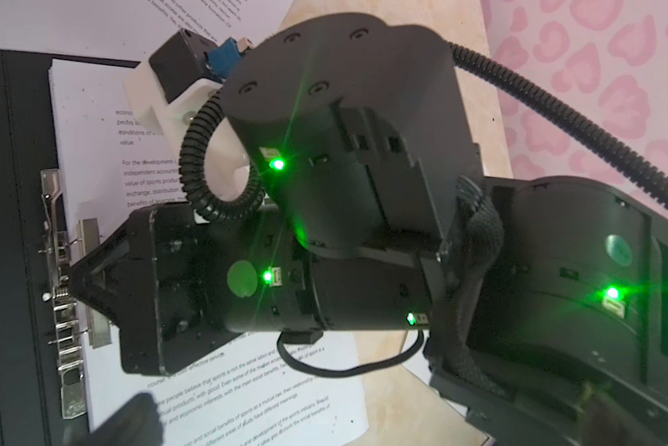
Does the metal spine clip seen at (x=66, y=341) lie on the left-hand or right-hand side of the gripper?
Left.
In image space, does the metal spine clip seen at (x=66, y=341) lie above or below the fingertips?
Above.
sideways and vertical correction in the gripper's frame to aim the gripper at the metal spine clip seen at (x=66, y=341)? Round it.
0.17m left, then 0.11m down.
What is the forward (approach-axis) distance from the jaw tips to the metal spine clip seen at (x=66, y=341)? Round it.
0.13m.
